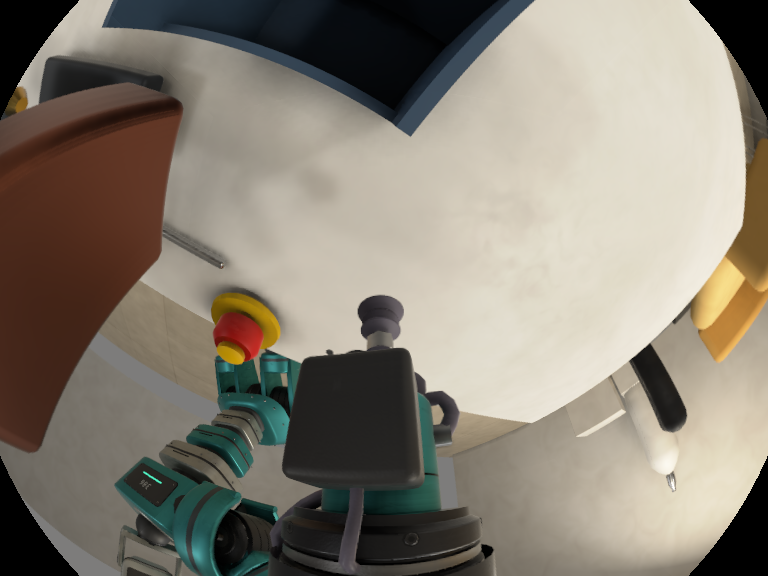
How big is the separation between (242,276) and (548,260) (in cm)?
31.1

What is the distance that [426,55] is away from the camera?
109 millimetres

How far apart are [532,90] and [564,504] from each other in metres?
3.85

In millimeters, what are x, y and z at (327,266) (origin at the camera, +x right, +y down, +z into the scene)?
(-51, -19, 223)

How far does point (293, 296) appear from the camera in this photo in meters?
0.25

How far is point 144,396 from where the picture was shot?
97.55 inches

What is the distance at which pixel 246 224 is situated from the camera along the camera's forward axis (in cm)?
19.3

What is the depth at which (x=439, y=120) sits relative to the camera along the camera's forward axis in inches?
5.70

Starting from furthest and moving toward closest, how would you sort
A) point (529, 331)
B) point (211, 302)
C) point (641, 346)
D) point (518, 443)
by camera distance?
point (518, 443), point (641, 346), point (529, 331), point (211, 302)

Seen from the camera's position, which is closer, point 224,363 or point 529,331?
point 529,331

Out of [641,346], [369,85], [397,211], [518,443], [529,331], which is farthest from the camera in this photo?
[518,443]

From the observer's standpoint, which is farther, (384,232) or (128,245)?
(384,232)

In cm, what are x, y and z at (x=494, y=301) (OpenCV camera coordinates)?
(11.8, 1.4, 25.2)

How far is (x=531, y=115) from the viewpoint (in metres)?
0.14

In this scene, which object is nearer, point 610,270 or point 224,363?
point 610,270

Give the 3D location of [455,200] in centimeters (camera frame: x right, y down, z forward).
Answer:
(5.6, -6.8, 18.4)

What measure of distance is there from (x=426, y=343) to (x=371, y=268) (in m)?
0.12

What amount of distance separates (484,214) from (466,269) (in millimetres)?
56

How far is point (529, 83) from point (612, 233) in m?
0.18

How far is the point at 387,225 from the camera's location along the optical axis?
0.650ft

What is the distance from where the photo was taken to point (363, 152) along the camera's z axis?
161 millimetres

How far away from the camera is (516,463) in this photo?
8.674ft

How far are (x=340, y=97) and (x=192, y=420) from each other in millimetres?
4660
